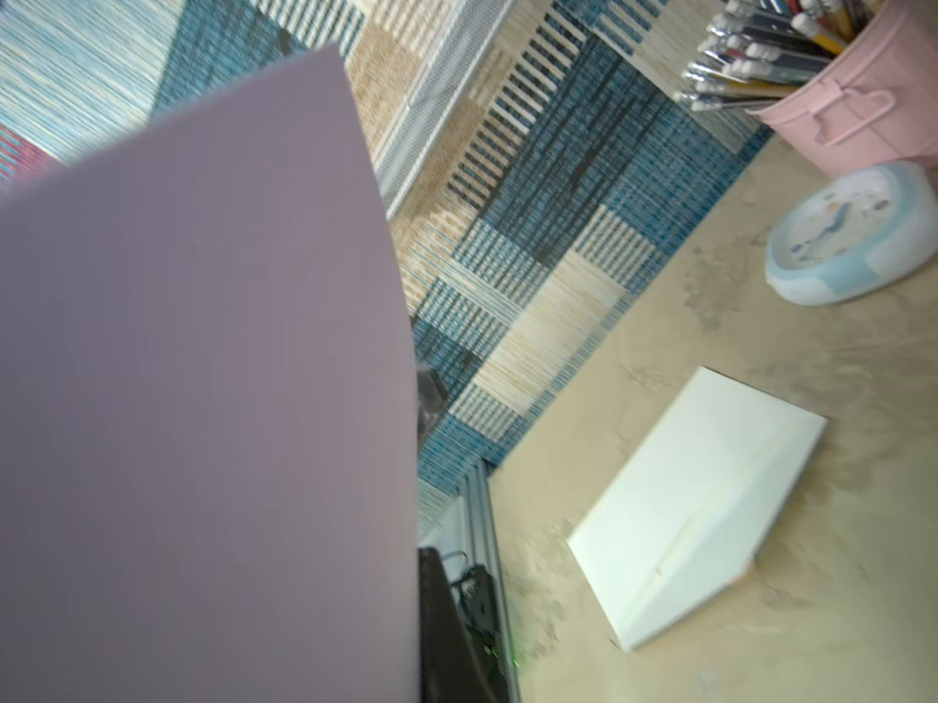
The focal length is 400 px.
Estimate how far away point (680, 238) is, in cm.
57.9
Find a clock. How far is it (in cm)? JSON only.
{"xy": [856, 234], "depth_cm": 28.5}
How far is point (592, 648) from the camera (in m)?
0.35
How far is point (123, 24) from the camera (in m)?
0.53
